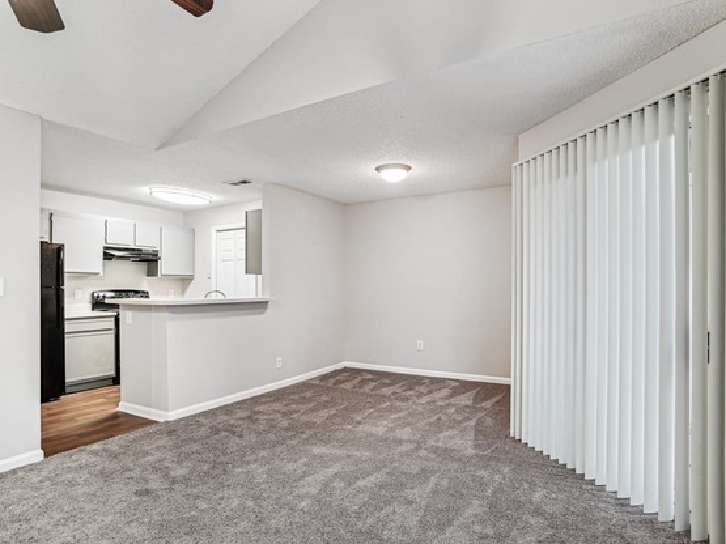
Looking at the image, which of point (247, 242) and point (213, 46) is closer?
point (213, 46)

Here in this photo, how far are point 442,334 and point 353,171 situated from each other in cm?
229

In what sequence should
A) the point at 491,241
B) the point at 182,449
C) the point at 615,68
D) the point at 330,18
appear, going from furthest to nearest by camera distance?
1. the point at 491,241
2. the point at 182,449
3. the point at 330,18
4. the point at 615,68

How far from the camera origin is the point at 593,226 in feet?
7.87

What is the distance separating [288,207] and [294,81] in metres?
2.37

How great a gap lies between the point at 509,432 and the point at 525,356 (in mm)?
661

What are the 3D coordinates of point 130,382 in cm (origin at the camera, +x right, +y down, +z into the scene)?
(-220, 105, 402)

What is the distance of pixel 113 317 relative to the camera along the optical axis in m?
5.16

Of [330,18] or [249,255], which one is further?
[249,255]

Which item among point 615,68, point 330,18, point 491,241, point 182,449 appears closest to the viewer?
point 615,68

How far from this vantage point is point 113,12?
2.35 m

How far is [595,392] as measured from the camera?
2394mm

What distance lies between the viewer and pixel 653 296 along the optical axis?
6.76 ft

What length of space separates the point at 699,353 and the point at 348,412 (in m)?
2.73

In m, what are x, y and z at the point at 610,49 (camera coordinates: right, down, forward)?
(1.18, -1.06, 1.94)

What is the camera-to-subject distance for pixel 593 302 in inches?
94.6

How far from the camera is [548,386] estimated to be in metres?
2.80

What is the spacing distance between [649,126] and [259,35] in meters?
2.33

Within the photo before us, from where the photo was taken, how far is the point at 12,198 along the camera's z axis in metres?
2.76

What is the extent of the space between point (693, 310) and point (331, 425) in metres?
2.63

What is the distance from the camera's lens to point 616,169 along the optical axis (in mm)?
2263

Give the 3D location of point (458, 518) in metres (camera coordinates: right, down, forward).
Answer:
(0.48, 1.23, 2.06)

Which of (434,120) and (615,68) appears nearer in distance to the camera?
(615,68)
